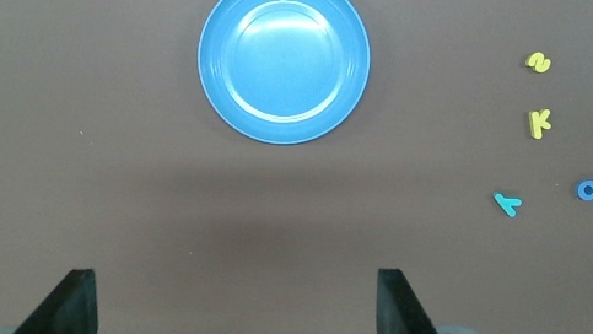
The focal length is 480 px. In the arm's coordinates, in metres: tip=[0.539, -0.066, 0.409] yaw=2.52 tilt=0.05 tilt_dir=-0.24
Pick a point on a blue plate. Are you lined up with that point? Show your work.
Blue plate: at (285, 59)
Going straight down, the gripper lands at: (275, 115)
Error right in the picture ≈ 0.012 m
Error up in the picture ≈ 0.067 m
Picture right, in the arm's axes = (cos(yaw), sin(yaw)) = (cos(2.52), sin(2.52)) = (-0.813, 0.582)
Picture up, in the arm's axes = (-sin(yaw), cos(yaw)) = (-0.582, -0.813)
Move = error right × picture right + error up × picture up = 0.012 × (-0.813, 0.582) + 0.067 × (-0.582, -0.813) = (-0.049, -0.047) m
Target = tip + move = (0.539, -0.066) + (-0.049, -0.047) = (0.490, -0.113) m
Distance to move = √((-0.049)² + (-0.047)²) = 0.068 m
Lined up (within 0.02 m)? 0.068 ≥ 0.02, so no
